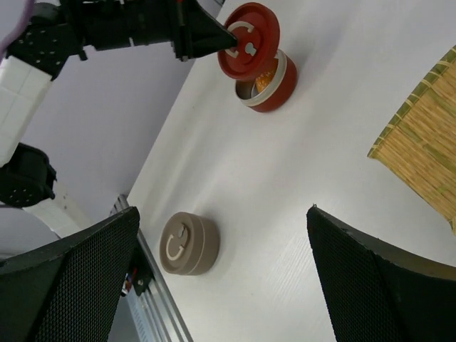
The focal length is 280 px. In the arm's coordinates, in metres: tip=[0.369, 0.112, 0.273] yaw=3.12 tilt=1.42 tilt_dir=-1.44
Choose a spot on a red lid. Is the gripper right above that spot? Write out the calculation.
Red lid: at (254, 24)
Spot straight below the gripper: (386, 266)
Error right in the image ≈ -0.062 m
Error up in the image ≈ 0.349 m
Image right, in the arm's axes = (cos(yaw), sin(yaw)) = (cos(3.12), sin(3.12)) = (-1.000, 0.022)
Image up, in the arm's axes = (-sin(yaw), cos(yaw)) = (-0.022, -1.000)
Move = error right × image right + error up × image up = -0.062 × (-1.000, 0.022) + 0.349 × (-0.022, -1.000) = (0.054, -0.350) m
New position = tip + move = (0.369, 0.112) + (0.054, -0.350) = (0.423, -0.238) m
Length of the move = √(0.054² + (-0.350)²) = 0.354 m
Lined up (within 0.02 m)? 0.354 ≥ 0.02, so no
